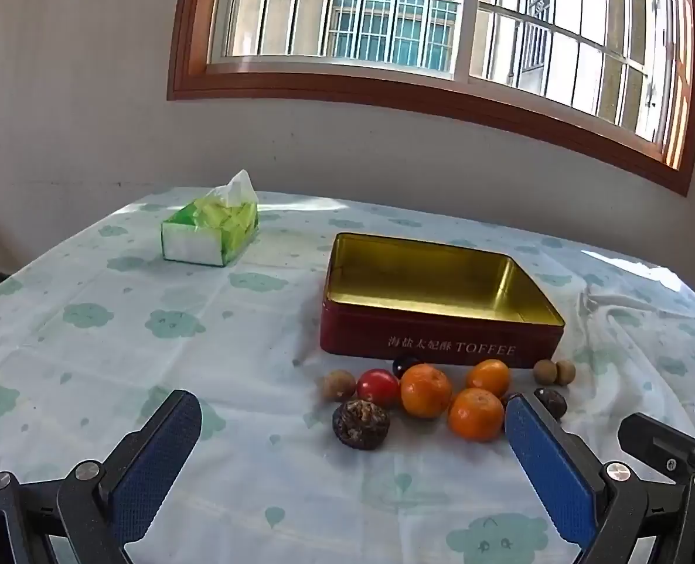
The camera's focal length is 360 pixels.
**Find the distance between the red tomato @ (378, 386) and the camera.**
The camera is 251 millimeters from the red tomato @ (378, 386).

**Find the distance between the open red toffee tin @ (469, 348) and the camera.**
The camera is 307 millimeters from the open red toffee tin @ (469, 348).

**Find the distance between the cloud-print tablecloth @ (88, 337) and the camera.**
The camera is 278 millimeters from the cloud-print tablecloth @ (88, 337).

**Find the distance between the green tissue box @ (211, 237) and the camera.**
The camera is 423 millimeters from the green tissue box @ (211, 237).

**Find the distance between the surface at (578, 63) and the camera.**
The camera is 811 millimeters from the surface at (578, 63).

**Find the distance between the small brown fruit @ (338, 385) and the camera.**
The camera is 254 millimeters from the small brown fruit @ (338, 385).

